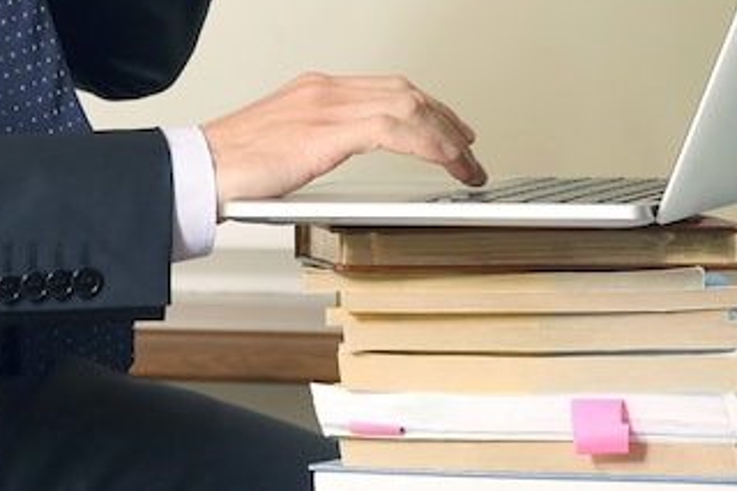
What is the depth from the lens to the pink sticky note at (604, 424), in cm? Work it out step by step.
Edges: (571, 428), (631, 428)
Physical span parallel to the image plane ≈ 2.6 cm
Span in the image = 631 - 571 = 60 px
Focal length ≈ 4070 px
Distance from the camera = focal length × physical span / span in the image = 4070 × 2.6 / 60 = 176.4 cm
